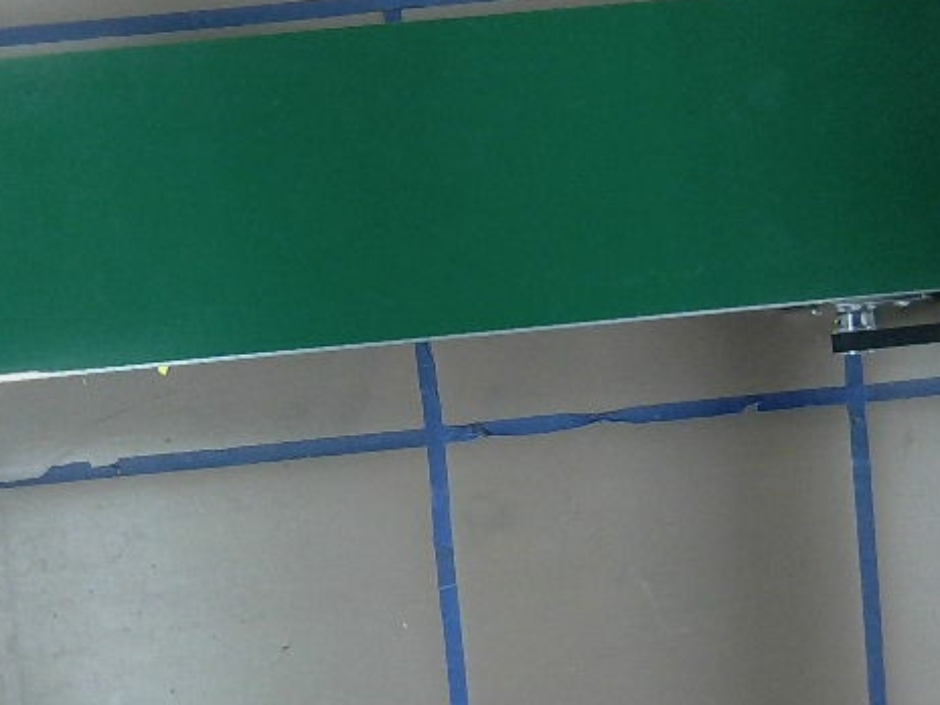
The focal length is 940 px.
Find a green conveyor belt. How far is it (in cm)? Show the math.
Position in the image: (408, 181)
Edges: (391, 25), (421, 336)
Size in pixels = √((421 − 391)² + (336 − 25)²) = 312 px
Actual size ≈ 14.8 cm
Distance = focal length × actual size ÷ size in pixels = 940 × 14.8 ÷ 312 = 44.6 cm
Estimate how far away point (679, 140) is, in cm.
45.0
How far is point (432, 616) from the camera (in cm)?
53.0
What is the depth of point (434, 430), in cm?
52.5
